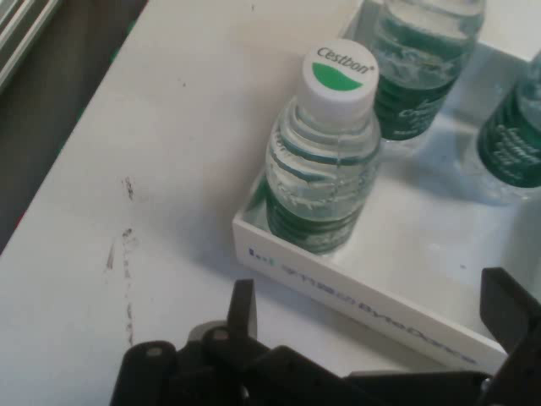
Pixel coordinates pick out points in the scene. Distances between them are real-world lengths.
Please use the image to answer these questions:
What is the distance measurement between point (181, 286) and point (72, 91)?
525 millimetres

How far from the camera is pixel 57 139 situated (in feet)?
2.45

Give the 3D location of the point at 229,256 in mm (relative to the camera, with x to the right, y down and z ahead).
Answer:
(-30, 39, 366)

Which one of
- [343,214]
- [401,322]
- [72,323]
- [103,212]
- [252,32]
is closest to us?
[343,214]

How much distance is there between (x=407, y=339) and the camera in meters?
0.33

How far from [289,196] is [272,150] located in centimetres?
2.7

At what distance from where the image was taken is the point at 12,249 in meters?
0.36

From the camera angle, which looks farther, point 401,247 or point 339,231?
point 401,247

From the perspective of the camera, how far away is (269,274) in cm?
34.9

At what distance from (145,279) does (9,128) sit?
39.2cm

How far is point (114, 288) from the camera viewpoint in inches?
13.94

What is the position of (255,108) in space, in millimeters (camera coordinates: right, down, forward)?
(-13, -77, 419)

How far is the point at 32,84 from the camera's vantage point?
0.67m

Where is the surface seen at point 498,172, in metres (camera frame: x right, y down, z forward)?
(0.156, -0.020, 0.354)

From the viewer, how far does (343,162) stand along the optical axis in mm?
239

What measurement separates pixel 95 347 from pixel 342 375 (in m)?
0.16

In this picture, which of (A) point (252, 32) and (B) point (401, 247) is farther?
(A) point (252, 32)

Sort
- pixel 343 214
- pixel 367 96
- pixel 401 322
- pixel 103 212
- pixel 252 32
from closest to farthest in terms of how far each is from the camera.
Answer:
pixel 367 96 → pixel 343 214 → pixel 401 322 → pixel 103 212 → pixel 252 32

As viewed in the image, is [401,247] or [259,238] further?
[401,247]

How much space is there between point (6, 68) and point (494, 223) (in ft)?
1.59

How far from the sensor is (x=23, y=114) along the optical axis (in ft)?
2.17

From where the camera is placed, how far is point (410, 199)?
389 mm

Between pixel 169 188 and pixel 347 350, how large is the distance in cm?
17.4
